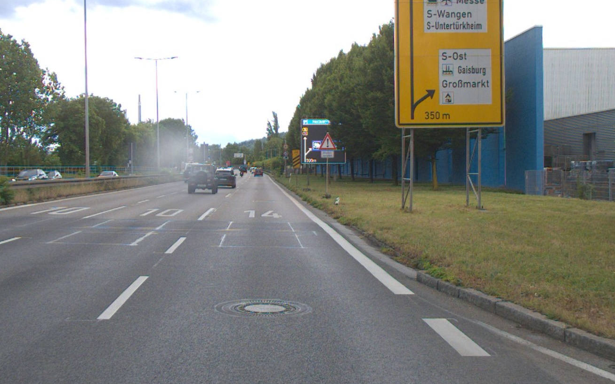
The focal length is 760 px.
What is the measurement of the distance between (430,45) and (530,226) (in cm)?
816

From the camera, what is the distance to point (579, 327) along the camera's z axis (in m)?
6.92

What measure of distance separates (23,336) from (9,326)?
530 mm

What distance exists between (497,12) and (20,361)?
19544 mm

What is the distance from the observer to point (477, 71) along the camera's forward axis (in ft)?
74.3

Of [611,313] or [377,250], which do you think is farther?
[377,250]

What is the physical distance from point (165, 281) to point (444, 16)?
15047 millimetres

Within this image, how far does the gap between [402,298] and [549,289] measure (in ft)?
5.56

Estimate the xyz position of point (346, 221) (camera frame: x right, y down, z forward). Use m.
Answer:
(1.09, 0.79, 21.44)

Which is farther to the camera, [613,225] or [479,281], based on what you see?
[613,225]

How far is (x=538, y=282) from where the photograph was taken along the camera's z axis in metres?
8.90

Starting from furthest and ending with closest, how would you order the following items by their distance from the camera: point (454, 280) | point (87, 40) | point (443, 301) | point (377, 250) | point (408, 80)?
point (87, 40) > point (408, 80) > point (377, 250) > point (454, 280) > point (443, 301)

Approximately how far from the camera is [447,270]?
10.0m

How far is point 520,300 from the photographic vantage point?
26.7ft

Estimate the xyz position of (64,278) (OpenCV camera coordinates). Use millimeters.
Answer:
(-3244, 1109, 10080)

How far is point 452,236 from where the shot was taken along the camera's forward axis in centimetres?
1536

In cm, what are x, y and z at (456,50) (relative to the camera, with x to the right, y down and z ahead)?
(440, -400, 2259)

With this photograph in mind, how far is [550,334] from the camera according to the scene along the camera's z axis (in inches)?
283

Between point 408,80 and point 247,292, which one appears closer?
point 247,292

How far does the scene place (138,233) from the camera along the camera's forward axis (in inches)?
681

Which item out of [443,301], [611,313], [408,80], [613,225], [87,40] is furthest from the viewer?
[87,40]

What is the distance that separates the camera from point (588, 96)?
71279 millimetres

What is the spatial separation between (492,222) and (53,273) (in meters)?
10.3
